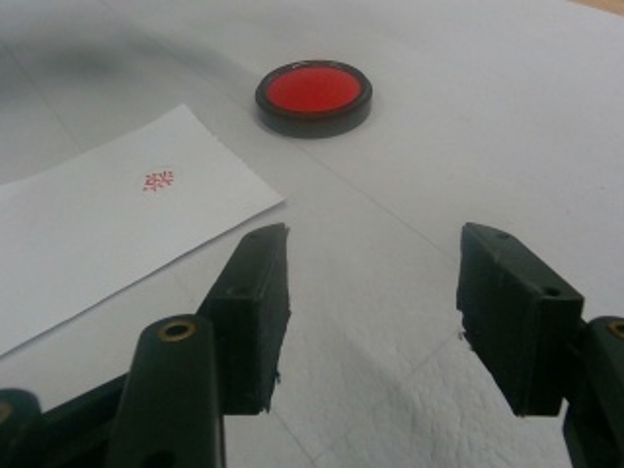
(1) Point <69, 234> — depth?
Solution: 19.7 centimetres
(2) What's the as-the-crow-flies distance from point <231, 207> to point <521, 439>?
Solution: 14.7 centimetres
(3) the camera and point <435, 209> more than 10 centimetres apart? (yes/no)
Solution: Yes
(4) How much distance separates the camera from point <350, 258>?
Solution: 17.6 centimetres
(5) Tell me the distance from the viewpoint to point <623, 116>.
Solution: 23.0 centimetres
(6) Which is the more distant of point <57, 158> and point <231, 207>?
Solution: Point <57, 158>
